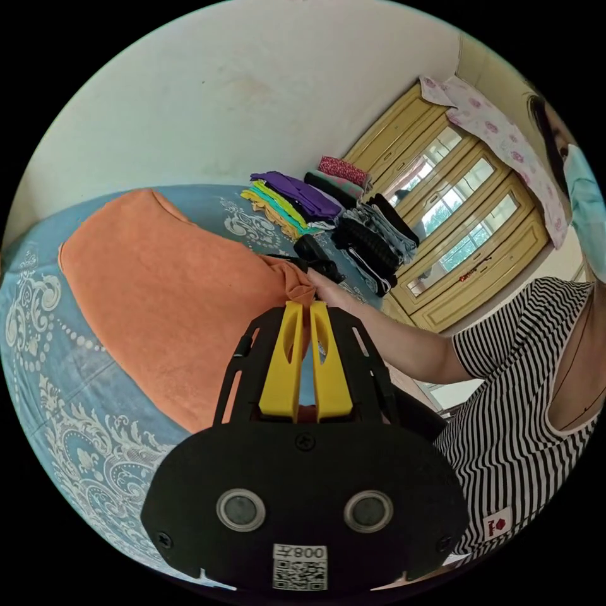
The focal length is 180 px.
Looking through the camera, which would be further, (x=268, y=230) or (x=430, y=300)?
(x=430, y=300)

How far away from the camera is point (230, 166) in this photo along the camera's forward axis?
76.0cm

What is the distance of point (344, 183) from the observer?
1122 millimetres

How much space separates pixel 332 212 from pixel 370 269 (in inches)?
17.17

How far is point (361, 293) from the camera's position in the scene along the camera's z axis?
3.283ft

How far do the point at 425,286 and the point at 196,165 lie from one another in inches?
89.21

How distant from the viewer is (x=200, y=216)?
1.877ft

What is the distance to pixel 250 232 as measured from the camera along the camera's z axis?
2.326ft

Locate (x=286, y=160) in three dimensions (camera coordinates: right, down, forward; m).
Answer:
(-0.144, -1.085, 1.031)

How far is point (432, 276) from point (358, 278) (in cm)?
121.0

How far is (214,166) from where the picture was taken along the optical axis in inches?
27.07

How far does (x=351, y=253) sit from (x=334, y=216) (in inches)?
11.25

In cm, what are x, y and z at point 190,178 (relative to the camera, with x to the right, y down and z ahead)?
(-58.0, -65.3, 63.4)

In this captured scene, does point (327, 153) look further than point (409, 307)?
No

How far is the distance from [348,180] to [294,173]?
18.03 inches

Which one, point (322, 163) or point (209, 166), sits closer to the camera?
point (209, 166)

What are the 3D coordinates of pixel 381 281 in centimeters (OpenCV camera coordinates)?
(49.2, -18.2, 109.2)

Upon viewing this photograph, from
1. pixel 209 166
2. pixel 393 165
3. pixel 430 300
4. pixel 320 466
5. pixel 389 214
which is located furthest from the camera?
pixel 430 300

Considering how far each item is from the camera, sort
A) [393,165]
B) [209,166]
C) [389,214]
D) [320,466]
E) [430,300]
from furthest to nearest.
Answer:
1. [430,300]
2. [393,165]
3. [389,214]
4. [209,166]
5. [320,466]

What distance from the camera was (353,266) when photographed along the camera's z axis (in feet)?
3.822

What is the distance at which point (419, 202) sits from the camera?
1.371 metres

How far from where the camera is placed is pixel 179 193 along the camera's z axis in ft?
1.842

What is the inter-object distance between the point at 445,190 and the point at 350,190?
1.072 meters
